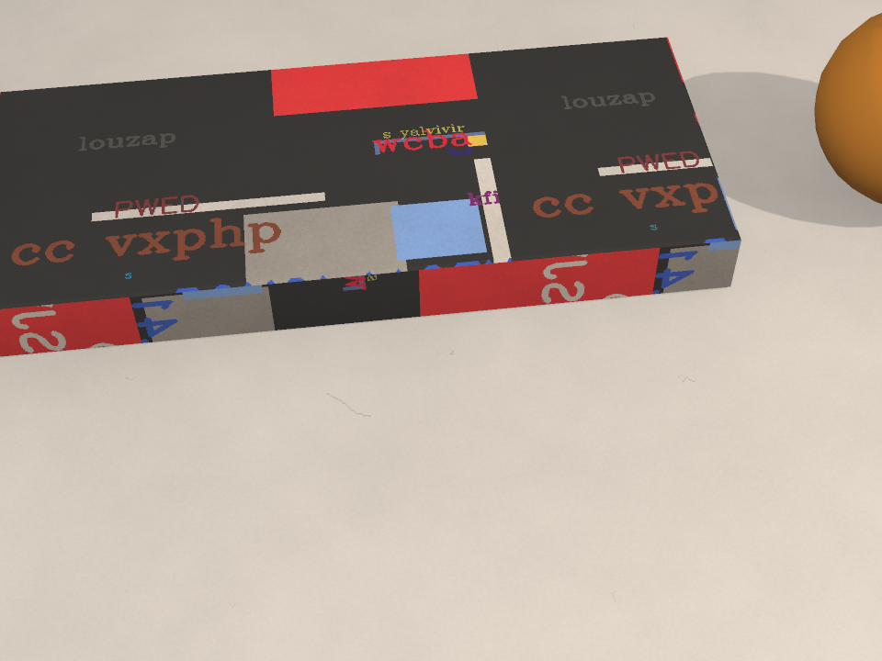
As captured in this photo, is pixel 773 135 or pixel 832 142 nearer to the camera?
pixel 832 142

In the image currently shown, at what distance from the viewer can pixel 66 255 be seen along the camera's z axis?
0.369m

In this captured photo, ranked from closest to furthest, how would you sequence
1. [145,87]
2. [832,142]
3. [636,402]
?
[636,402], [832,142], [145,87]

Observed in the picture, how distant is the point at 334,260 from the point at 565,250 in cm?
6.2

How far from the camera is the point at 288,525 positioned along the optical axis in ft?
1.108

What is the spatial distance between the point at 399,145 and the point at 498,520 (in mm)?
119

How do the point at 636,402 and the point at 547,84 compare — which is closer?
the point at 636,402

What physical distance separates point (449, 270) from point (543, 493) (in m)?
0.066

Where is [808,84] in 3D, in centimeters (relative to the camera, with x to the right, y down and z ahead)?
(11.9, -8.0, 44.4)

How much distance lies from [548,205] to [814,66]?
12.8cm

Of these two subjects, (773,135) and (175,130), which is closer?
(175,130)

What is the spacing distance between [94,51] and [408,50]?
0.105 metres

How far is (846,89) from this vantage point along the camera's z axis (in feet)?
1.248

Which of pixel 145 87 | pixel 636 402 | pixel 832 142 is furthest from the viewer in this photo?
pixel 145 87

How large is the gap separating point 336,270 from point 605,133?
93 millimetres

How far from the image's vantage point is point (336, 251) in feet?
1.212

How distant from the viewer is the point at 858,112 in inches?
14.84

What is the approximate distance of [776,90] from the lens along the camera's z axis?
17.42 inches

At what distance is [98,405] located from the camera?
1.189ft

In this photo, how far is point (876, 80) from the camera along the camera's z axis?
37.3 cm

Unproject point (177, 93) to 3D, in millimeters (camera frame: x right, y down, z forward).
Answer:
(-79, -72, 412)

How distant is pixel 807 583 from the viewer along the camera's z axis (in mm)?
326

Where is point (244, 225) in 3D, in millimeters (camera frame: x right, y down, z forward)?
(-54, -29, 376)
